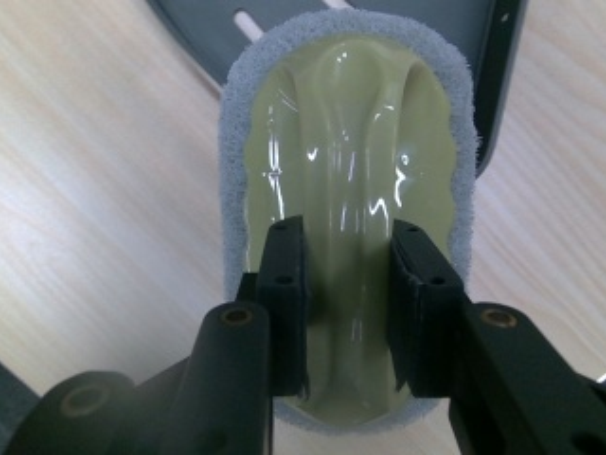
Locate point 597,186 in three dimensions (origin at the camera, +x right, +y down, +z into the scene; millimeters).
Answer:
(168, -23, 231)

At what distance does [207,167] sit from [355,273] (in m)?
0.159

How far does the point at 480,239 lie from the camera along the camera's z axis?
0.781 feet

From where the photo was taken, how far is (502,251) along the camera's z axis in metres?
0.239

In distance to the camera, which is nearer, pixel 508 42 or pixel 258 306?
pixel 258 306

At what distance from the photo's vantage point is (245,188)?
0.117 m

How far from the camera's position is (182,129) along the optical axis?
0.746ft

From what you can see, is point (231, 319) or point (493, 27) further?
point (493, 27)

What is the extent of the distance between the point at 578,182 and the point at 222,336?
0.240 meters

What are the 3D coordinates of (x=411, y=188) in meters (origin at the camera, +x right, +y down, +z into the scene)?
(0.030, -0.011, 0.111)

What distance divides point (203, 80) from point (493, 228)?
0.183 metres

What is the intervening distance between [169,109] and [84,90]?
0.047 meters

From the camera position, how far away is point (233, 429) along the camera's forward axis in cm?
4.9

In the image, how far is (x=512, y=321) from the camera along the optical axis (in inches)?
2.77

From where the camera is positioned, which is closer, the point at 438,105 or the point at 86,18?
the point at 438,105

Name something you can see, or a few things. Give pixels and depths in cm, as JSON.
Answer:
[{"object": "dark metal corner rack", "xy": [497, 57], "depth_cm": 19.8}]

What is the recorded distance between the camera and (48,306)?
0.808ft

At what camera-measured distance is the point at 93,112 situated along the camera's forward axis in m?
0.226
